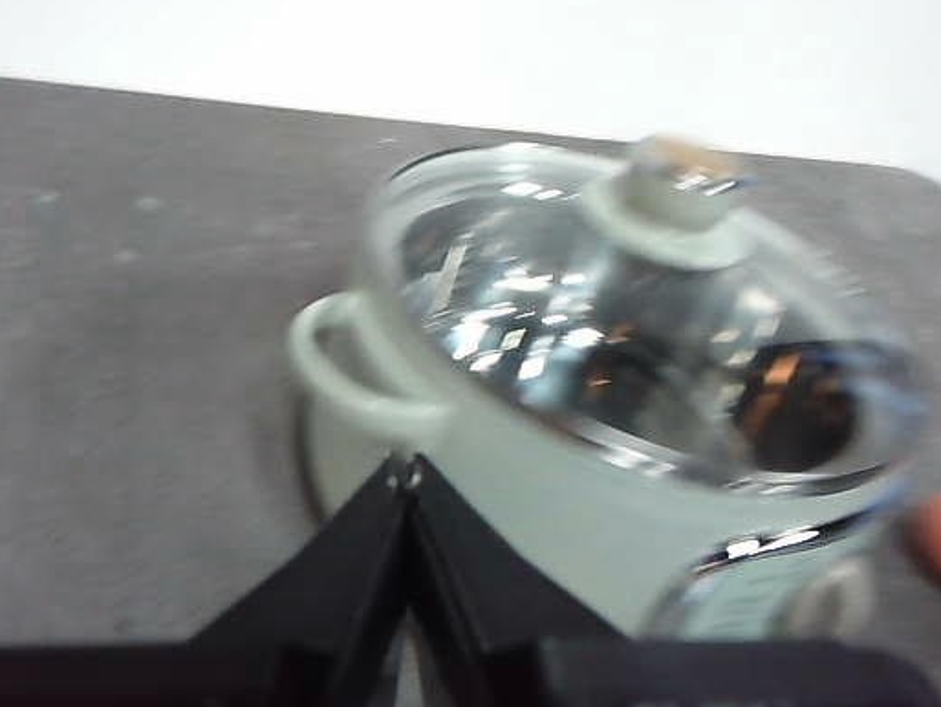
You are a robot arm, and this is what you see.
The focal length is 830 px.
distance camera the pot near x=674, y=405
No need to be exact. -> 43cm
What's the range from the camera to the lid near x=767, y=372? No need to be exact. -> 40cm
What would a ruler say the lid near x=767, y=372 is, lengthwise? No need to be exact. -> 23cm
